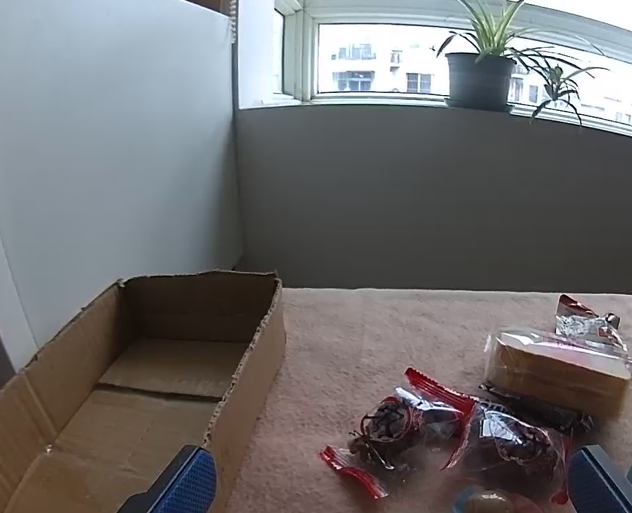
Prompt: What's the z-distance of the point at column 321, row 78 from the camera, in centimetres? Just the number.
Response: 154.2

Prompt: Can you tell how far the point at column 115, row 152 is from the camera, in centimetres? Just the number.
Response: 45.0

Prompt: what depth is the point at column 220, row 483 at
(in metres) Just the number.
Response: 0.193

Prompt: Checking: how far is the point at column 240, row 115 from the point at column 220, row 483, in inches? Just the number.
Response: 30.5

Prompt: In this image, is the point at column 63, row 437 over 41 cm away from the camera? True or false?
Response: False.

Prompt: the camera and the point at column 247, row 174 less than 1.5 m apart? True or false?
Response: True.

